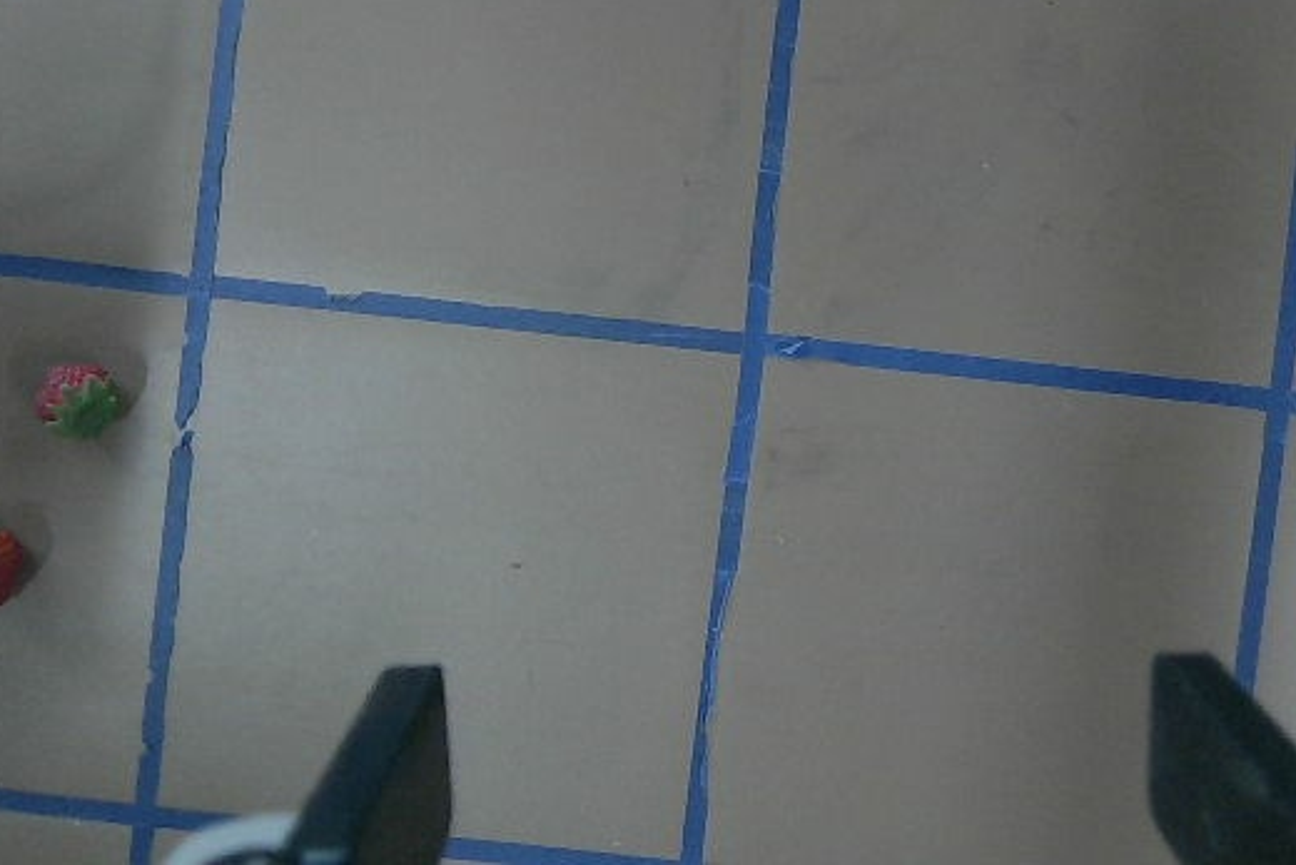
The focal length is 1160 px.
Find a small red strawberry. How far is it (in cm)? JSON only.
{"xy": [78, 402], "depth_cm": 47.6}
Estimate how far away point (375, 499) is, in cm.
50.8
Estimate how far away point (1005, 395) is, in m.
0.51
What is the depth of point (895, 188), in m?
0.51
